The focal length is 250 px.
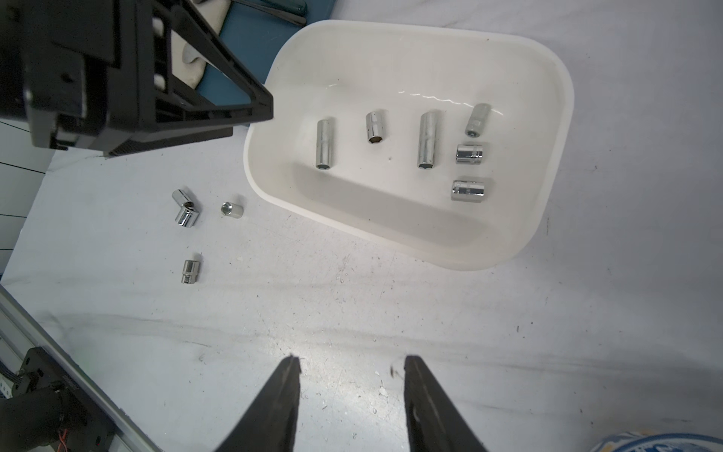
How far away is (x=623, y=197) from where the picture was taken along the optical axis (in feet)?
0.671

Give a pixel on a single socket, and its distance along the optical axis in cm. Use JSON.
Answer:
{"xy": [232, 209], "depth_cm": 29.7}

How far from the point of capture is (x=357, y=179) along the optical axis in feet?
0.887

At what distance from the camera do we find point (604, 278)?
0.658ft

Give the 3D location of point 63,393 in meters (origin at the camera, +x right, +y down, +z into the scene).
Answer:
(-0.373, 0.201, 0.324)

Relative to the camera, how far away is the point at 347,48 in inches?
9.65

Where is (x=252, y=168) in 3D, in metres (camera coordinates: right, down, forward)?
(-0.094, -0.050, 0.237)

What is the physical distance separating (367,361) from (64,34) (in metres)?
0.268

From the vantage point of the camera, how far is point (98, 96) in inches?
4.13

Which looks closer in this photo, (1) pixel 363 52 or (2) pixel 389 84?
(1) pixel 363 52

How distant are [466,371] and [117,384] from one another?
0.420m

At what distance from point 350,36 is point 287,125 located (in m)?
0.101

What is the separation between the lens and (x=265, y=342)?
27.5 centimetres

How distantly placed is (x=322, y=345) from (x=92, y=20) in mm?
255

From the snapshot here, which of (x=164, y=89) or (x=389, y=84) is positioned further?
(x=389, y=84)

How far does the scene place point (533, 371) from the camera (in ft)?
0.671

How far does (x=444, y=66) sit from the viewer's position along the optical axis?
0.734 ft

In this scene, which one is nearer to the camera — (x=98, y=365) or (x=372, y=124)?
(x=372, y=124)

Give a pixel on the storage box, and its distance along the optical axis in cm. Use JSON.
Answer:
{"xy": [371, 211], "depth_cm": 26.1}
